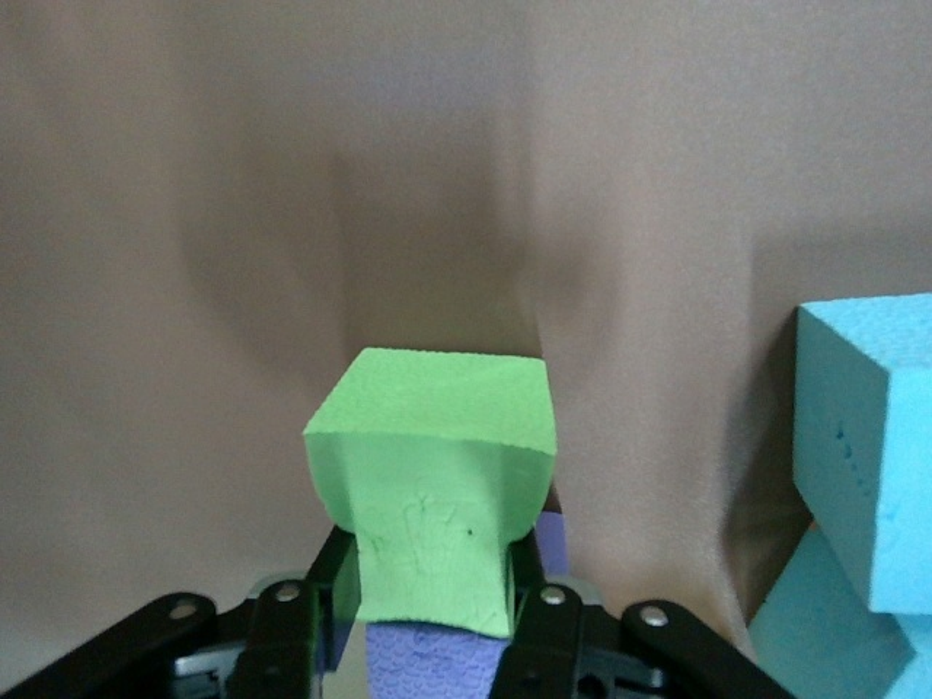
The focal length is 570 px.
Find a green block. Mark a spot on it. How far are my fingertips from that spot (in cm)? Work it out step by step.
Where the fingertips would meet: pixel (435, 569), depth ≈ 16.4 cm
Green block: pixel (431, 444), depth ≈ 13.3 cm
Ahead = object depth − fingertip depth = 13.3 − 16.4 = -3.1 cm
Right of the fingertips ≈ 0.1 cm
Down from the fingertips ≈ -4.1 cm
Straight-line distance = √(ahead² + right² + down²) = √((-3.1)² + 0.1² + (-4.1)²) = 5.1 cm
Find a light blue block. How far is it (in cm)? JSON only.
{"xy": [823, 647], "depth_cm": 16.3}
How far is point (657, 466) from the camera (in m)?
0.19
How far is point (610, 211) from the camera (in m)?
0.17
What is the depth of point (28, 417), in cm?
24.0
